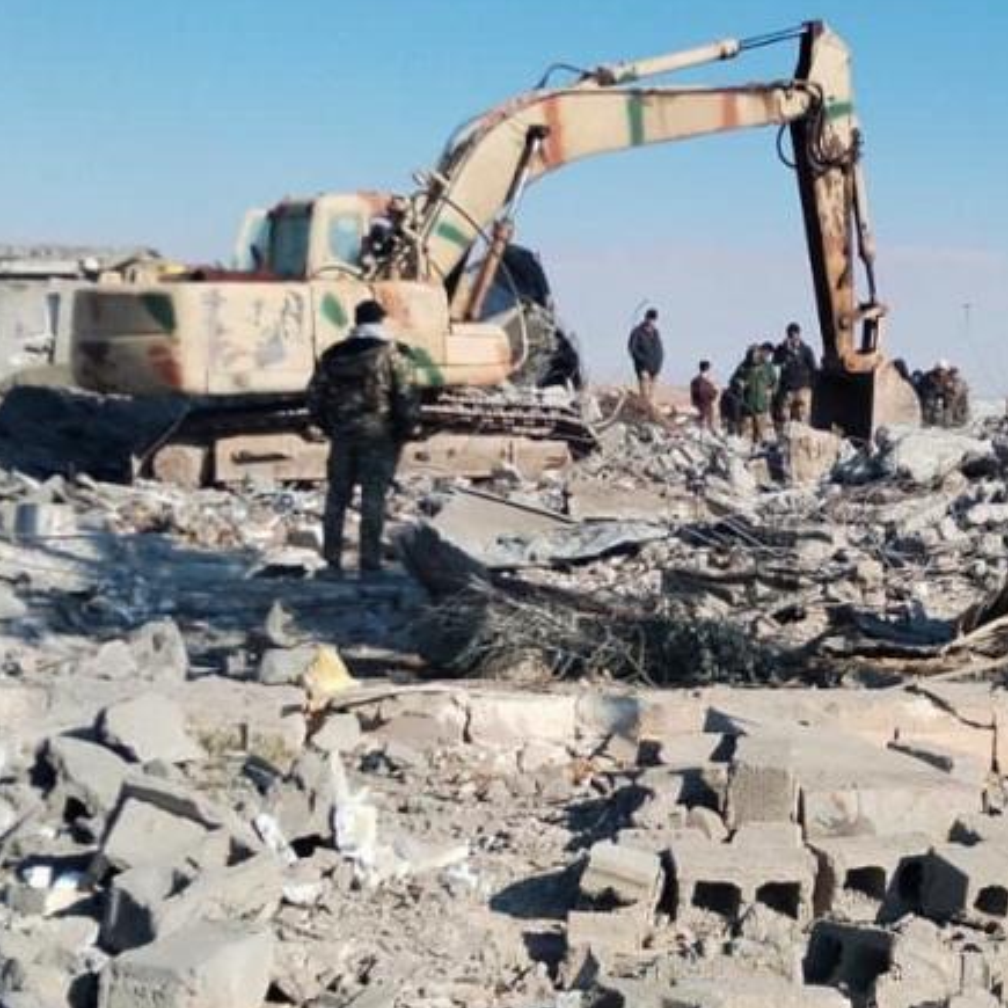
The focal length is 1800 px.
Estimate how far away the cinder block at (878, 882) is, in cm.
575.8
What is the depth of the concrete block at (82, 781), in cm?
611.3
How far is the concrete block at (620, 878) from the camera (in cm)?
545.3
